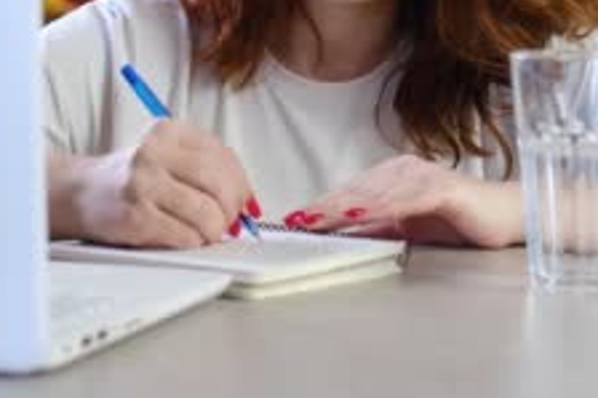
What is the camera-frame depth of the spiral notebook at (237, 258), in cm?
122.6
